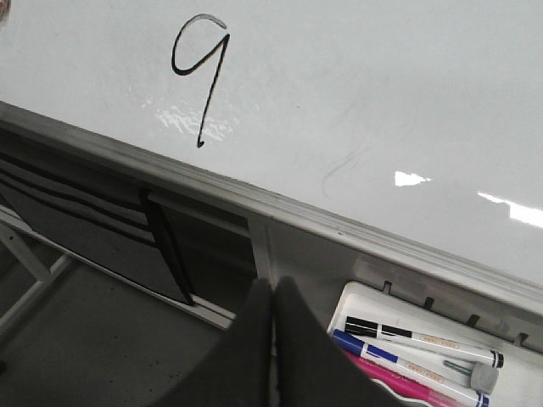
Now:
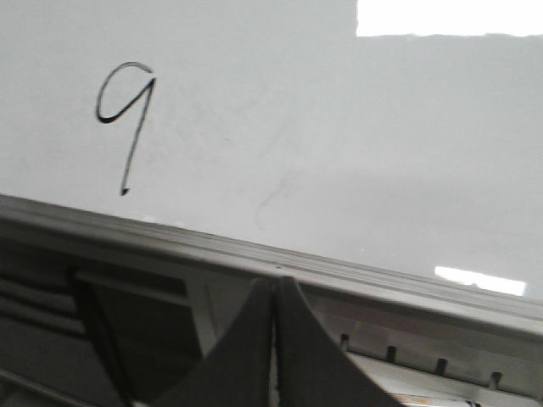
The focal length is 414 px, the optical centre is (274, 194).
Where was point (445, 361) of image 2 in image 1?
[477, 317]
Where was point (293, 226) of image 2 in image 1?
[356, 198]
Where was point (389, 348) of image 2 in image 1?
[428, 298]
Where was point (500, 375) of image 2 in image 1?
[526, 335]
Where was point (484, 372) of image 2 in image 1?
[512, 330]
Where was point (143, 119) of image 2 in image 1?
[217, 75]
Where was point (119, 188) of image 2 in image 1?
[195, 140]
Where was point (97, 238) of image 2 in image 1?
[175, 184]
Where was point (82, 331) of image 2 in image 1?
[152, 240]
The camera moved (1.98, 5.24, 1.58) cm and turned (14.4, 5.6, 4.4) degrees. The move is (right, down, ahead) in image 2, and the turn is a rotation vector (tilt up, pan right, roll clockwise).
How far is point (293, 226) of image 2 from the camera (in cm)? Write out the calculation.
Same point in image 1: (356, 198)
Lens distortion: small
With the camera's turn undone = (356, 198) rotated by (-14.4, -5.6, -4.4) degrees = (321, 299)
Disparity in y = 299 - 226 = 73 px
Pixels from centre = 299 - 194 = 105 px
Depth = (focal length × move down - pixels from centre × move ahead) / disparity = (414 × 5.24 - 105 × 1.58) / 73 = (2169.36 - 165.9) / 73 = 2003.46 / 73 = 27.4 cm
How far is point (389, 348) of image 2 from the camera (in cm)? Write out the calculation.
Same point in image 1: (428, 298)
Lens distortion: small
With the camera's turn undone = (428, 298) rotated by (-14.4, -5.6, -4.4) degrees = (408, 401)
Disparity in y = 401 - 348 = 53 px
Pixels from centre = 401 - 194 = 207 px
Depth = (focal length × move down - pixels from centre × move ahead) / disparity = (414 × 5.24 - 207 × 1.58) / 53 = (2169.36 - 327.06) / 53 = 1842.3 / 53 = 34.8 cm
